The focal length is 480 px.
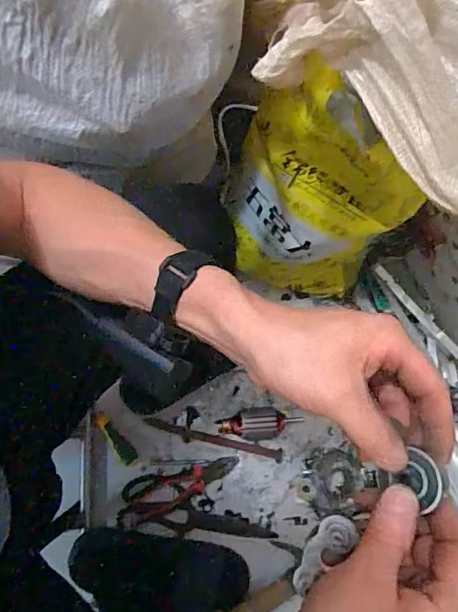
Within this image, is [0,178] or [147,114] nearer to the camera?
[0,178]

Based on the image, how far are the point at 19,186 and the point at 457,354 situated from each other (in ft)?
2.415

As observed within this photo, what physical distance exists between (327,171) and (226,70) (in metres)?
0.195

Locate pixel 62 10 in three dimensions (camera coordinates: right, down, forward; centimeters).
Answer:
(-11.2, -19.8, 32.0)

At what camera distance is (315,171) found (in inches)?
22.39

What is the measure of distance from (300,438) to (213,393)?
0.173 metres

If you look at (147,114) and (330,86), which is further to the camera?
(330,86)

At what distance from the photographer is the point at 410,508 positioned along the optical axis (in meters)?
0.266

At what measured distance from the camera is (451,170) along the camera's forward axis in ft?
1.079

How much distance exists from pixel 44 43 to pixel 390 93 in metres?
0.251

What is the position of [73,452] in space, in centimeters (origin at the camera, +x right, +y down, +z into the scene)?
(-26.6, 25.0, 81.5)

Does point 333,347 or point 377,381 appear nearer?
point 333,347

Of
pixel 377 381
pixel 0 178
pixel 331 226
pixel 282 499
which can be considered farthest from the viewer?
pixel 282 499

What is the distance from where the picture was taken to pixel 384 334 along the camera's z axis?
0.278 m

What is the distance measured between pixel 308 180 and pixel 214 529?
587 millimetres

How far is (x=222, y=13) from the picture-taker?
36.9 centimetres

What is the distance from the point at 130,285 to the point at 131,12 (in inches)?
7.31

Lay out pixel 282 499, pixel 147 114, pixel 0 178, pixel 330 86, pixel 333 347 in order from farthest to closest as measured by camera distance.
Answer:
1. pixel 282 499
2. pixel 330 86
3. pixel 147 114
4. pixel 0 178
5. pixel 333 347

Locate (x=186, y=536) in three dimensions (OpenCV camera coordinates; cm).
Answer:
(-7.2, 38.6, 79.7)

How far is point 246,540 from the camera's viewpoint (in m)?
0.794

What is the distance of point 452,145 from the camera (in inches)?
12.83

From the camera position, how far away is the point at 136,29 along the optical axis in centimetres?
33.5

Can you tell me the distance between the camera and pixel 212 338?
32.2cm
